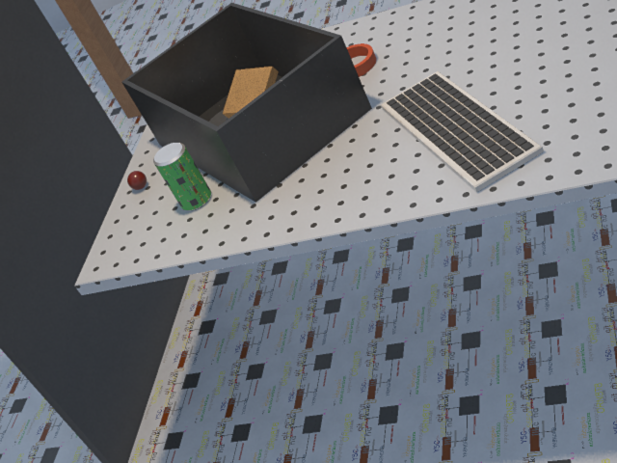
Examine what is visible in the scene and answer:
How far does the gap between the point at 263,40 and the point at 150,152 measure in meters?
0.34

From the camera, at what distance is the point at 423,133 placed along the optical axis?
65.76 inches

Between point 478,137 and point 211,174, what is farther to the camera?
point 211,174

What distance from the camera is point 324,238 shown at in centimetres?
159.2

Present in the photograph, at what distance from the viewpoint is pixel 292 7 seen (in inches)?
146.73

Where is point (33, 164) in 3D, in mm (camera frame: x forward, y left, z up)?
(2105, 618, 150)

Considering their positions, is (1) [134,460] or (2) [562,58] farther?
(1) [134,460]

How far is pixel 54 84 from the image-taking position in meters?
2.24

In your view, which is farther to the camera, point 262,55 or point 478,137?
point 262,55

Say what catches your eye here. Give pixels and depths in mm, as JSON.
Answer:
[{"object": "can", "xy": [182, 177], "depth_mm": 1747}, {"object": "keyboard", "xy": [461, 130], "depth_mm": 1630}]

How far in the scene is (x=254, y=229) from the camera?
168.0 cm

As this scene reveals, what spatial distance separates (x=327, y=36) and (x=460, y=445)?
0.86 meters

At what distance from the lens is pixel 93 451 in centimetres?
214.2

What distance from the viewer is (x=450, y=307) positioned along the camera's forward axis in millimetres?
2202

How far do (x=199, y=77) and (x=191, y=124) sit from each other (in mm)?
321

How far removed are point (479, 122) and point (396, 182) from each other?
0.584 feet

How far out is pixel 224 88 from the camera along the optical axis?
207.4cm

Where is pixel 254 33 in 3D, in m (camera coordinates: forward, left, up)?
(2.013, 0.117, 0.425)
